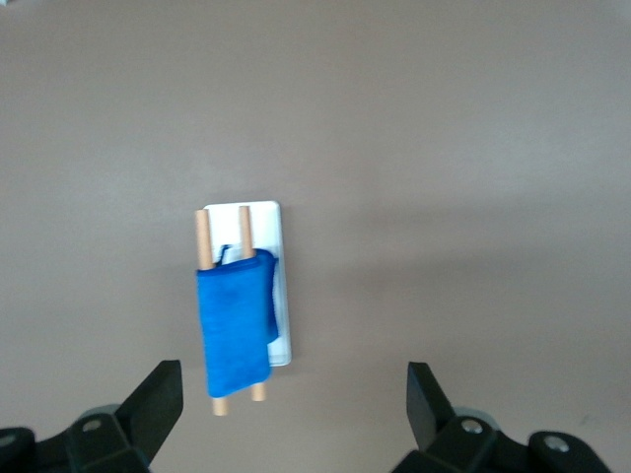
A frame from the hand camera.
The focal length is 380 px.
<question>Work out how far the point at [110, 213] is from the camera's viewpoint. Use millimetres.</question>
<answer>537 millimetres</answer>
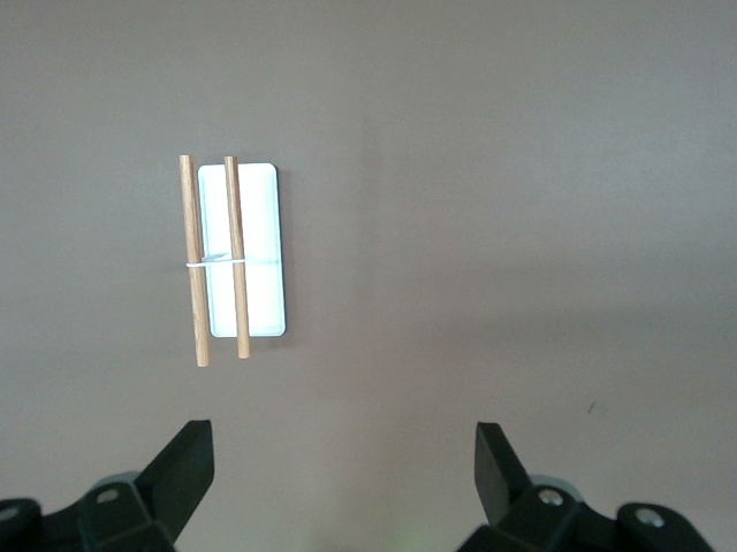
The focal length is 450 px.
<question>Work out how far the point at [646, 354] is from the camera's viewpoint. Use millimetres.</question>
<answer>639 millimetres</answer>
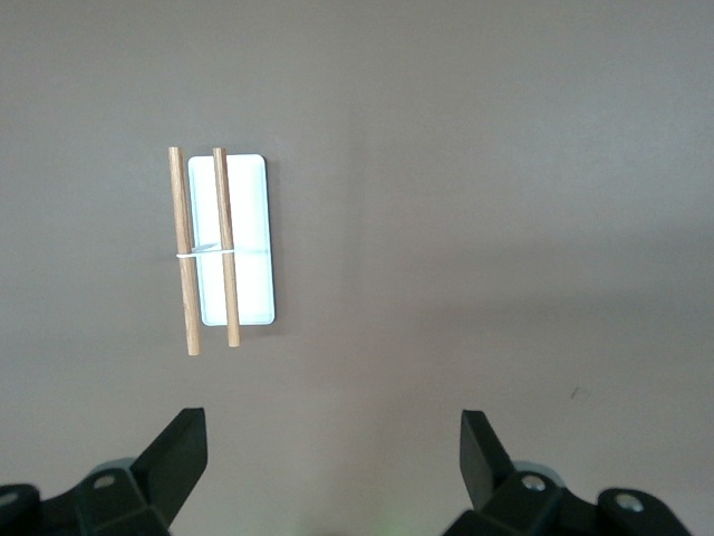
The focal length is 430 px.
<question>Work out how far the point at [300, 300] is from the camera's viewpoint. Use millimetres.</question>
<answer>626 millimetres</answer>
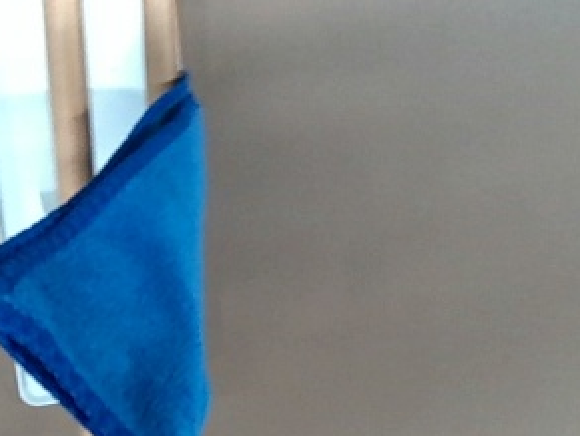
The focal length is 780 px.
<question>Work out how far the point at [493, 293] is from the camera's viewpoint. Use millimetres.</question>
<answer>523 millimetres</answer>
